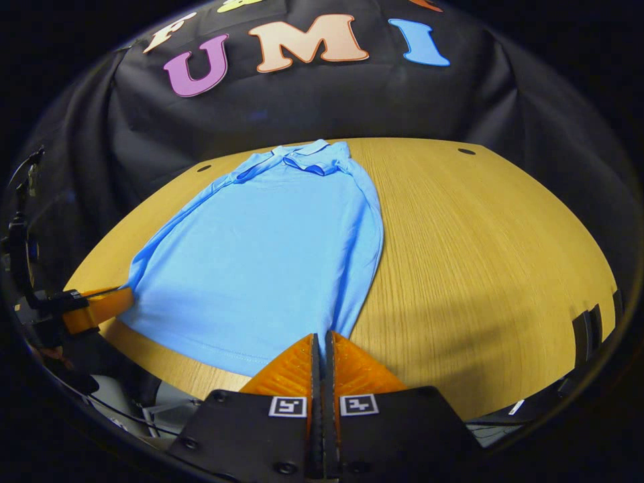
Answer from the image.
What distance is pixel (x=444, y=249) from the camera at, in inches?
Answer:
Depth: 7.9 inches.
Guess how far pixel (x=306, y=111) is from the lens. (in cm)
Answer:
Roughly 57.9 centimetres from the viewpoint.
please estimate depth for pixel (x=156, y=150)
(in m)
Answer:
Looks like 0.621 metres.
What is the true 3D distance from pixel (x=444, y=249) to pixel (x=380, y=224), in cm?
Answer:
It's about 8.0 centimetres.
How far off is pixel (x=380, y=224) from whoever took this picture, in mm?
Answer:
239 millimetres or so.
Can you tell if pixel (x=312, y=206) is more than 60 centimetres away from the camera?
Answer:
no
